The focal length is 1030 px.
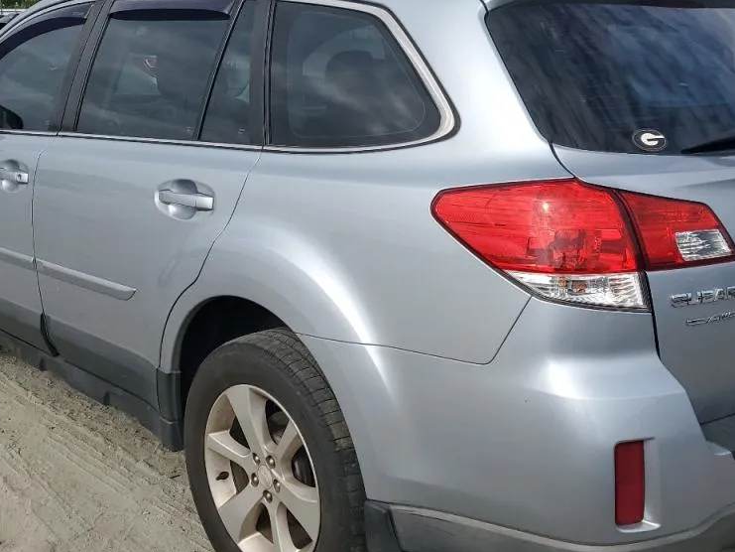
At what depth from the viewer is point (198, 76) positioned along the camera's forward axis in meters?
3.26

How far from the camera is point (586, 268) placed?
2.23 meters

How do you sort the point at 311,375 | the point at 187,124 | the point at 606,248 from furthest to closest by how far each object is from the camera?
the point at 187,124 > the point at 311,375 > the point at 606,248

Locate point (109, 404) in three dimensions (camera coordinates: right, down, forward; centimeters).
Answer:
(-92, 46, 367)

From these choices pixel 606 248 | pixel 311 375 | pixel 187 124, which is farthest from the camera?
pixel 187 124

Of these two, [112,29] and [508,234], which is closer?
[508,234]

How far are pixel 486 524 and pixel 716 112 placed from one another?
1183 millimetres

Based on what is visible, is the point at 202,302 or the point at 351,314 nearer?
the point at 351,314

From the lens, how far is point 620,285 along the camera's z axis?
2224mm

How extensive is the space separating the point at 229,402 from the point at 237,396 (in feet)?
0.22

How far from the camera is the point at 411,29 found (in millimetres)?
2632

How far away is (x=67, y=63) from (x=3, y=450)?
1553 mm

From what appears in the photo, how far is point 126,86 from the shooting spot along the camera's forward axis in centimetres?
355

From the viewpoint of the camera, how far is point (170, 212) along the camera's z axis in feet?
10.2

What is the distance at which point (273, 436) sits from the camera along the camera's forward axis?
2892mm

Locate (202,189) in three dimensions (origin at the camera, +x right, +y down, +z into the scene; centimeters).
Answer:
(-48, -25, 300)

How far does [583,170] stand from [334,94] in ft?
2.65

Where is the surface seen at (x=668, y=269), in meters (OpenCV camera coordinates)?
(0.66, -0.01, 2.25)

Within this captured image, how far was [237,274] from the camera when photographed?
2826 mm

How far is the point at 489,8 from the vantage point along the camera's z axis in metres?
2.54

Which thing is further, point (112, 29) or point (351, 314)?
point (112, 29)

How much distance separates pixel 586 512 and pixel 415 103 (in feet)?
3.52

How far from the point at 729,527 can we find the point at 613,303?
2.05 feet
